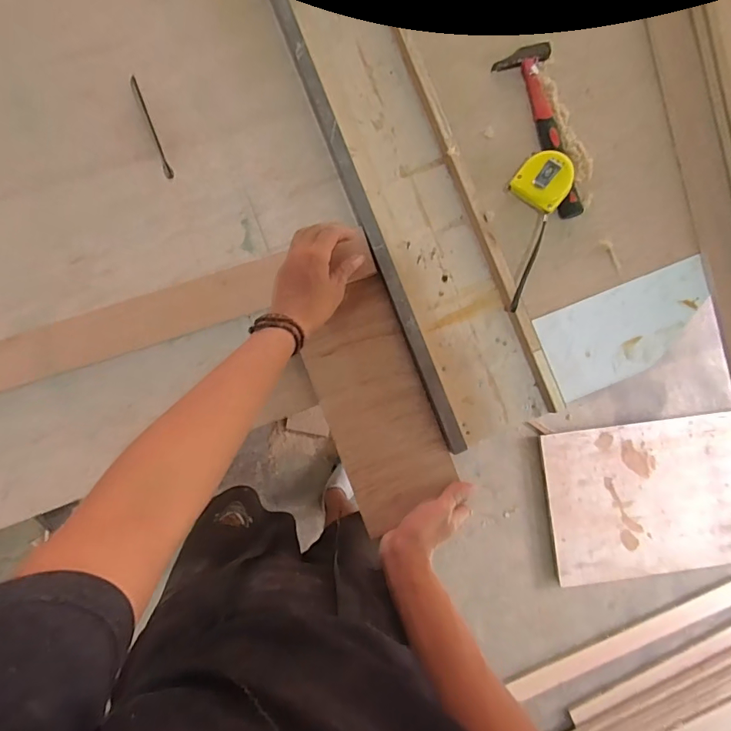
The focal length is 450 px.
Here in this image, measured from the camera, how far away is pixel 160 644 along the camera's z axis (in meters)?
0.456

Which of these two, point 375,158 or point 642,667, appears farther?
point 642,667

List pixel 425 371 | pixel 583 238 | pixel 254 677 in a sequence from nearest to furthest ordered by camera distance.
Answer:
pixel 254 677, pixel 425 371, pixel 583 238

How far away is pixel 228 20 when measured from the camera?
0.629 meters

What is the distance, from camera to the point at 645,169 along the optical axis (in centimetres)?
62.8

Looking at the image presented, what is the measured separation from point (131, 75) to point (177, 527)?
616 mm

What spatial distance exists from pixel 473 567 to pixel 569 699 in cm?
53.9

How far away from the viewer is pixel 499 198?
627 mm

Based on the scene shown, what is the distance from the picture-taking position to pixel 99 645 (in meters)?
0.215

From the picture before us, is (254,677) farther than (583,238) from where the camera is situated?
No

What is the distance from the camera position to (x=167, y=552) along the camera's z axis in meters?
0.299

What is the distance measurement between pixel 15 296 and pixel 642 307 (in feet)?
2.759

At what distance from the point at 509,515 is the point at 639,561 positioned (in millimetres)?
469

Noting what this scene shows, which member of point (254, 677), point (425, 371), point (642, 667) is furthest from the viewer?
point (642, 667)

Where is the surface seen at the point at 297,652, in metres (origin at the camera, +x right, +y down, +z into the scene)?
(-0.056, 0.234, 0.368)

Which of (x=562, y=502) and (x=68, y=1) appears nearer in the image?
(x=68, y=1)

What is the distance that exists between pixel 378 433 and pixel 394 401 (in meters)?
0.046

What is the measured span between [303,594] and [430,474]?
205mm

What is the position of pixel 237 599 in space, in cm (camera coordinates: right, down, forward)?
(-13.6, 24.8, 47.6)

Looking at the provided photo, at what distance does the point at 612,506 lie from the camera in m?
1.515

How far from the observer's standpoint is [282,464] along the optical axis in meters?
1.487

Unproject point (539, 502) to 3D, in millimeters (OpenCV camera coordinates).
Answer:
(592, 466, 1533)

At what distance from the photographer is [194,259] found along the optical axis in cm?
60.1
